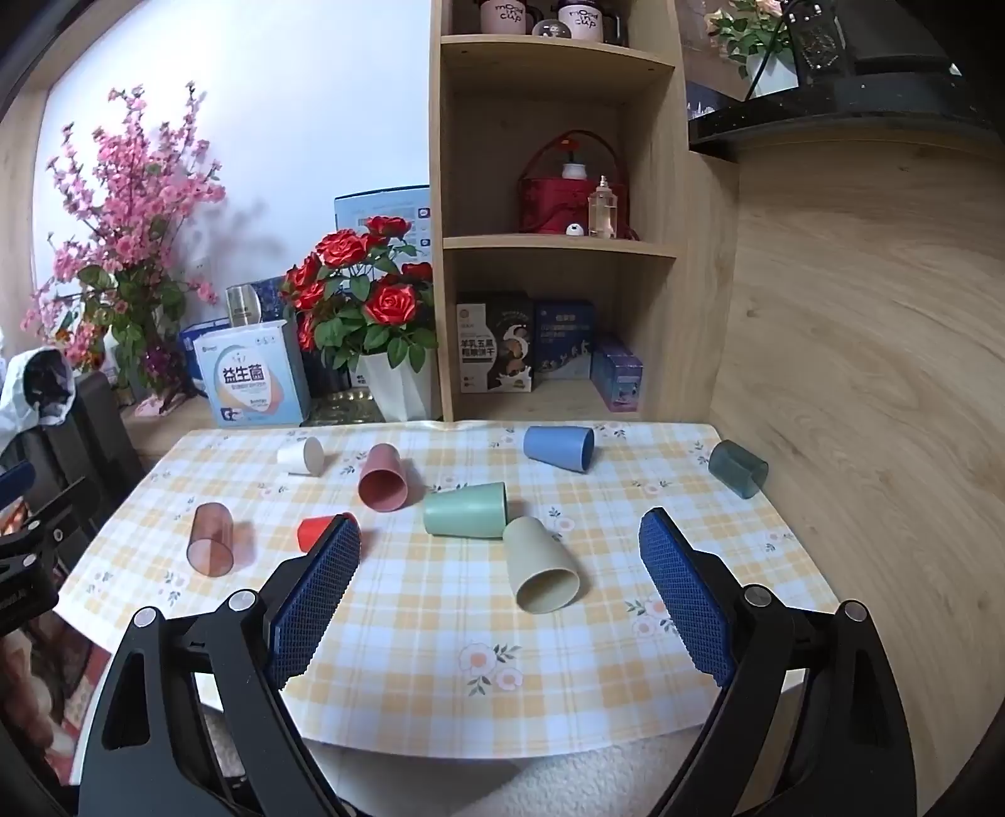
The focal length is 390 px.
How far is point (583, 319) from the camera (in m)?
0.954
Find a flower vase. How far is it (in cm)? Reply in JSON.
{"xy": [406, 395], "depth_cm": 74.0}
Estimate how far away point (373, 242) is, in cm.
58.8
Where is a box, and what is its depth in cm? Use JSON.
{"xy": [497, 322], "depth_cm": 87.9}
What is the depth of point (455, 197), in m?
0.798
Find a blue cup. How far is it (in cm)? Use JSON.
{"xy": [563, 446], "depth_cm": 61.7}
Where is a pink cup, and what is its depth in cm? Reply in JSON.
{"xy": [382, 489], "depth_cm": 57.7}
